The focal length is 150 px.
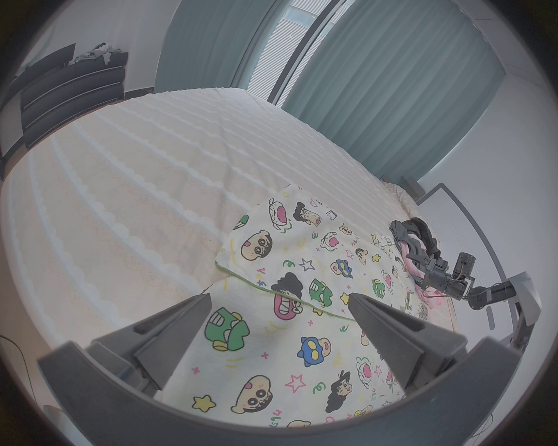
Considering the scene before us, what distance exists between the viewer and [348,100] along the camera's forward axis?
3.397 feet

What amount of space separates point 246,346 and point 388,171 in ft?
6.329

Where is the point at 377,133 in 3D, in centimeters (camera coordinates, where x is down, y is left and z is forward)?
(-87.0, -95.9, 115.8)

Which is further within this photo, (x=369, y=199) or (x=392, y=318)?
(x=369, y=199)

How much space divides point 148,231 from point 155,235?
0.011 metres

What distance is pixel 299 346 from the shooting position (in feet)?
0.504

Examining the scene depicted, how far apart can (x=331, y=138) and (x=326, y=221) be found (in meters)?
1.366

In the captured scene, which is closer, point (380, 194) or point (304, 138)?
point (304, 138)

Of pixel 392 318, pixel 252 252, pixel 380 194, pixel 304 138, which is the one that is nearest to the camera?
pixel 392 318

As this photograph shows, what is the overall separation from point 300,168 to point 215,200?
317 mm

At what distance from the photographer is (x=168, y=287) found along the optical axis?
0.133 m

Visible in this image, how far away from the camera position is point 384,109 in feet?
3.232

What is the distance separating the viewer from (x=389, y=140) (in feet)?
3.856

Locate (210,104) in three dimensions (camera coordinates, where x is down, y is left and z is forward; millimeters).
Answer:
(-478, 270, 477)

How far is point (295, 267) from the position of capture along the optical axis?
8.58 inches

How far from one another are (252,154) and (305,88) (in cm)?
126.9

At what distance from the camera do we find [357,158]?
1386 mm

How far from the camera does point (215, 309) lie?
14.1cm

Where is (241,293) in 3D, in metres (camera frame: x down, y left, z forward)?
(0.084, 0.044, 0.168)

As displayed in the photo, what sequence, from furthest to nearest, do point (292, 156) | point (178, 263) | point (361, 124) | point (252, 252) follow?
1. point (361, 124)
2. point (292, 156)
3. point (252, 252)
4. point (178, 263)

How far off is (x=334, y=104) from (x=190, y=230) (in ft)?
5.056

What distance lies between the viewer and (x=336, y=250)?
297 mm

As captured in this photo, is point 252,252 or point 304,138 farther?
point 304,138
